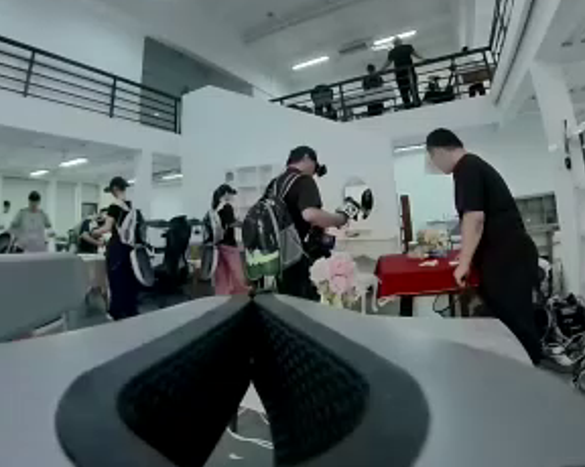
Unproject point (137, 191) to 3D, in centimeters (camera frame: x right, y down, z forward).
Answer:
(-260.0, -60.2, 473.3)

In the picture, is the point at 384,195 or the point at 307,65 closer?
the point at 384,195

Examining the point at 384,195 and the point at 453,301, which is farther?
the point at 384,195

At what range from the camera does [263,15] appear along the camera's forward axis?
5.809m

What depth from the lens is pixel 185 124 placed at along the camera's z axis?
5.223 m

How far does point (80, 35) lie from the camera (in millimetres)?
3557

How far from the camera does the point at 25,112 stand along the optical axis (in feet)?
9.800

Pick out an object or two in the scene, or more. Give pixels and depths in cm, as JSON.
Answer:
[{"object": "flowers", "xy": [332, 273], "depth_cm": 78.6}]

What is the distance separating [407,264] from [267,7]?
6.375 meters

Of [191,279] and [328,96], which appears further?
[328,96]

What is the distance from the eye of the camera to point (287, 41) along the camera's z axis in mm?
6950

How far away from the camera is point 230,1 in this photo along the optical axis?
5200 millimetres

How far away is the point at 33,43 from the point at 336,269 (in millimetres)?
5214

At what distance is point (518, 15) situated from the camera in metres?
1.975

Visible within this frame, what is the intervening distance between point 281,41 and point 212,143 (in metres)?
4.157

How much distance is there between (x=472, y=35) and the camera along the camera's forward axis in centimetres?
592.8

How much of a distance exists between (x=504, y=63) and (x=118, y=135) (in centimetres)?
567.4

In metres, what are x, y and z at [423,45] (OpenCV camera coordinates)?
(3.888, -5.037, 7.248)
